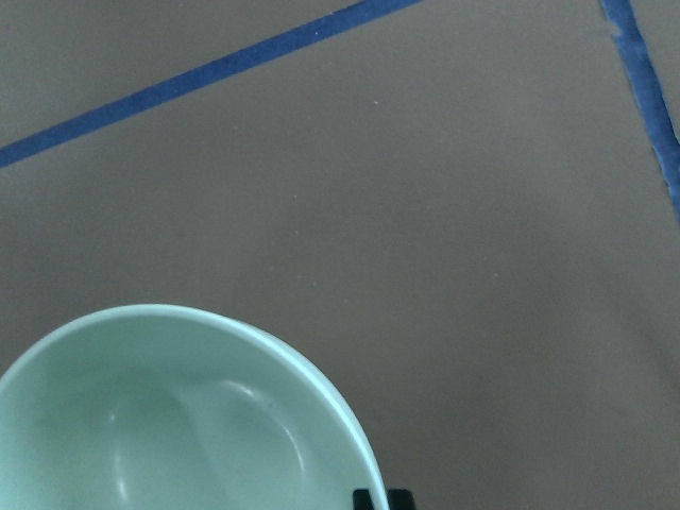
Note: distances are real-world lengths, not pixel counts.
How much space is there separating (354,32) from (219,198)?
9.3 centimetres

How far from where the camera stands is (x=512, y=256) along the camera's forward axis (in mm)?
192

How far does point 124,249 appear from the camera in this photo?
23.1cm

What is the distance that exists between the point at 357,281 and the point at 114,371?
10.1cm

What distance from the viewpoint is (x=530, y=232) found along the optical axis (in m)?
0.191

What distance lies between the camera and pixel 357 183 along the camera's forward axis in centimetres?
20.7

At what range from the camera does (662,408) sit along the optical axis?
0.585 feet

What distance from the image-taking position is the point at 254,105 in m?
0.219

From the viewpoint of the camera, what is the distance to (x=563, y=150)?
0.622 feet

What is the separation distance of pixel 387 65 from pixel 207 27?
0.286 ft

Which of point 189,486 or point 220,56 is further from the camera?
point 220,56

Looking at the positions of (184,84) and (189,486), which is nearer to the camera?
(189,486)

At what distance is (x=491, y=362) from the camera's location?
192 mm

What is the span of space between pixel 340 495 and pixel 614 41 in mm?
201

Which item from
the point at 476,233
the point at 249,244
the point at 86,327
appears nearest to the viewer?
the point at 86,327

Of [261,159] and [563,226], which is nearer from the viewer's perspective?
[563,226]

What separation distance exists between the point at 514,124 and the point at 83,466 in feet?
0.709

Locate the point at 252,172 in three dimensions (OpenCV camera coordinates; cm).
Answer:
(-4.0, -3.6, 21.8)

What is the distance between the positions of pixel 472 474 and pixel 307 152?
0.147m

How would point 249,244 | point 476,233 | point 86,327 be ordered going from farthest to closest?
1. point 249,244
2. point 476,233
3. point 86,327

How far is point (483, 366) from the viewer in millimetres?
193

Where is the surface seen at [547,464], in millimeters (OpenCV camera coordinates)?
(78, 80, 186)

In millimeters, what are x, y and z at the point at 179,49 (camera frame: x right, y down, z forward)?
(-76, -95, 229)
